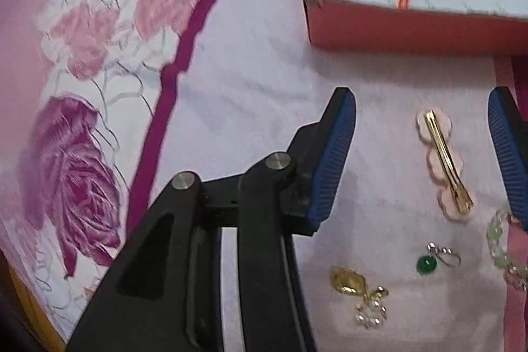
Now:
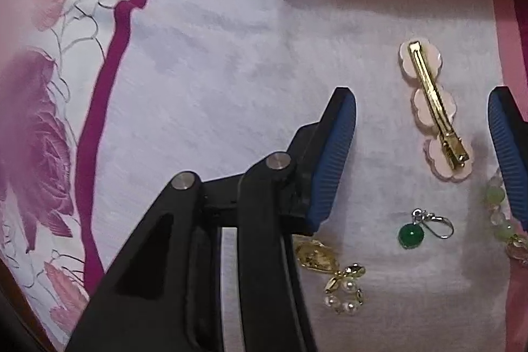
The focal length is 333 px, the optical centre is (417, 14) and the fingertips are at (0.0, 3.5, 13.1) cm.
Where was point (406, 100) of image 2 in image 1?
[423, 158]
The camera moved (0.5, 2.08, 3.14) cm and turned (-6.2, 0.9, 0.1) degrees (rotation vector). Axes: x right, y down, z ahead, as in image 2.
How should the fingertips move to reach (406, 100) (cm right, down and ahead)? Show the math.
Same point in image 1: (423, 158)
Lens distortion: too large to triangulate
Estimated depth: about 13.8 cm
Right of the camera = (x - centre x) * depth / focal length = (406 - 417) * 13.8 / 333 = -0.5 cm
Down from the camera = (y - centre y) * depth / focal length = (100 - 14) * 13.8 / 333 = 3.6 cm
Offset = (right, down, depth) - fingertips = (-0.5, 3.6, 13.8) - (0.0, 3.5, 13.1) = (-0.5, 0.1, 0.7) cm
Between the fingers? maybe
